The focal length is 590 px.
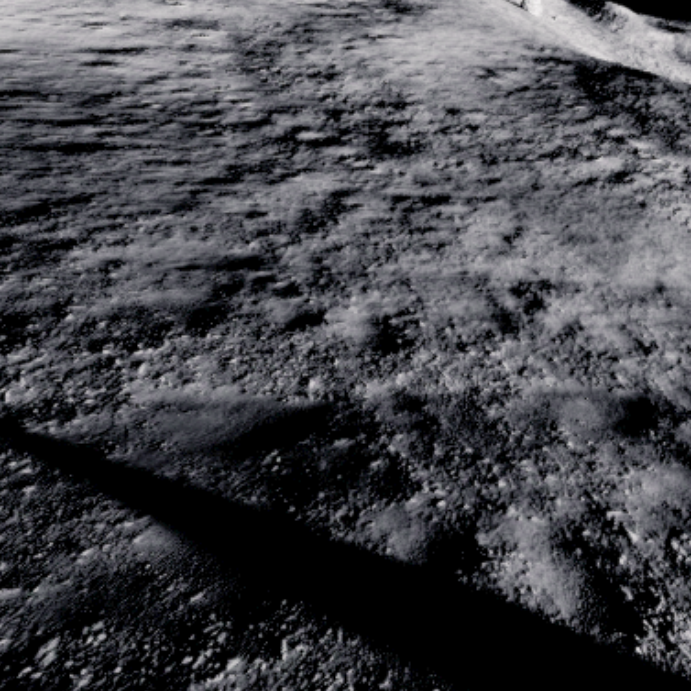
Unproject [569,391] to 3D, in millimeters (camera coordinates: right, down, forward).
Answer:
(2701, 556, 6796)

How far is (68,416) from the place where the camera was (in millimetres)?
4988

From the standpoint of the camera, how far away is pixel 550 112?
78.6 ft

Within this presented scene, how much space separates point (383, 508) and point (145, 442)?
1947mm

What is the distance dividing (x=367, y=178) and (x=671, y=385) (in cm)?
923

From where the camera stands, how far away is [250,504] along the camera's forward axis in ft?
13.3

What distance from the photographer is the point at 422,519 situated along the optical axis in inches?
160

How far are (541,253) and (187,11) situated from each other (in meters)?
23.4

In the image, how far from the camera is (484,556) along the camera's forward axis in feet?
12.2

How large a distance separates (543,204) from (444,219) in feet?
13.0

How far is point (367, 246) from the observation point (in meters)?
10.3

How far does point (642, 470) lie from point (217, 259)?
20.7 feet

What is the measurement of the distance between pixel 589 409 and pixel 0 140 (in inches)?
491

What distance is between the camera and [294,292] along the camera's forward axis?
811 centimetres

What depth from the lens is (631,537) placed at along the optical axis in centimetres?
417

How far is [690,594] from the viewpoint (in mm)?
3667

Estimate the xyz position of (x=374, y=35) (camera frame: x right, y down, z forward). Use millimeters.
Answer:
(1631, -15697, 30737)

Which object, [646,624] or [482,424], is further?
[482,424]

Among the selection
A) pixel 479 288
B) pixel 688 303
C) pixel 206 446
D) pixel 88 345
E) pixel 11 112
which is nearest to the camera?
pixel 206 446

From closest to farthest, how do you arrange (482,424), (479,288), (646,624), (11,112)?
1. (646,624)
2. (482,424)
3. (479,288)
4. (11,112)

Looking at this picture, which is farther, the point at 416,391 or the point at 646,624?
the point at 416,391

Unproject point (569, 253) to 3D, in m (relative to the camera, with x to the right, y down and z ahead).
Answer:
(4.72, -1.91, 12.00)

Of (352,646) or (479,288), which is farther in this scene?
(479,288)
